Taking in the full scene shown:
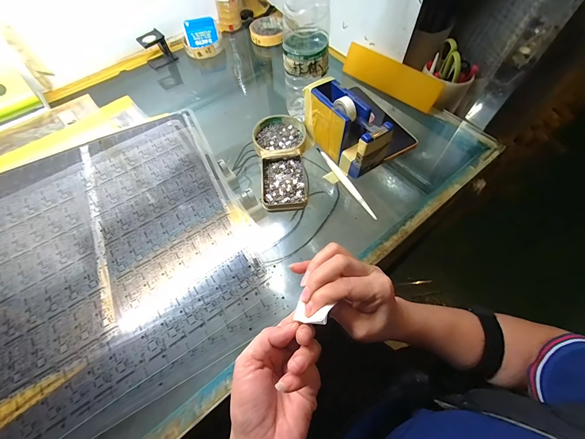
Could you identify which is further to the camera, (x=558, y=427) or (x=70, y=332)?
(x=70, y=332)

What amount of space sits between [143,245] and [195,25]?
47.7 centimetres

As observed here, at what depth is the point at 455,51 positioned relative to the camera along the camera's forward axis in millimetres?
430

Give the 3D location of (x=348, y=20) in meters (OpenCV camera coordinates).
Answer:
(0.106, -0.375, 0.502)

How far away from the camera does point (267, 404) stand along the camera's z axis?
0.697 ft

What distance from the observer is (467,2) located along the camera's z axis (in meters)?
0.445

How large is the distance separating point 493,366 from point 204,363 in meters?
0.325

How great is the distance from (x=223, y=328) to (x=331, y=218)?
1.049ft

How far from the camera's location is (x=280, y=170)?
1.289 ft

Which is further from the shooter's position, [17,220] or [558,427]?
[17,220]

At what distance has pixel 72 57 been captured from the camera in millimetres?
516

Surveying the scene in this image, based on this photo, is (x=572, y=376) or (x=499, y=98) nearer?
(x=572, y=376)

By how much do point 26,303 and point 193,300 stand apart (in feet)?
0.647

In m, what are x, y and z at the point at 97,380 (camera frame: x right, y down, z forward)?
(-0.196, 0.162, 0.268)

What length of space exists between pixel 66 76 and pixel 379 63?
604 mm

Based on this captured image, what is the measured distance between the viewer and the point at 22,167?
0.418 metres

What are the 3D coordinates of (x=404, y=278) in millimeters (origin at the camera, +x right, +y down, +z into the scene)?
(474, 249, 1126)

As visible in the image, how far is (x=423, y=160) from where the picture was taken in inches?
24.08

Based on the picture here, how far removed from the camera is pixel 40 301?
1.014 ft

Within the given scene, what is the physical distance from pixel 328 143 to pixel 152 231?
27.3cm

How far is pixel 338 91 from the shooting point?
37.6 centimetres

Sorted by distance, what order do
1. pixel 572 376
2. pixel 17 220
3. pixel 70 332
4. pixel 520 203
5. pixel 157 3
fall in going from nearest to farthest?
pixel 572 376 → pixel 70 332 → pixel 17 220 → pixel 157 3 → pixel 520 203

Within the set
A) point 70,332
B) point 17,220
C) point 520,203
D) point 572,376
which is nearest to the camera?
point 572,376
